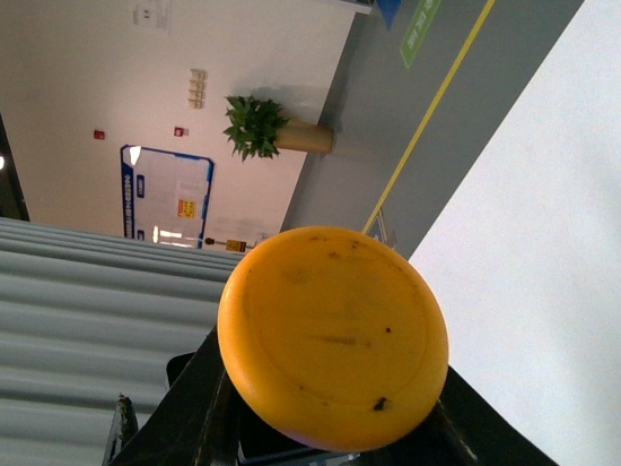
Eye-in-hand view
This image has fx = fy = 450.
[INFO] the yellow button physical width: 1.4 inches
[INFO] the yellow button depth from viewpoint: 2.6 inches
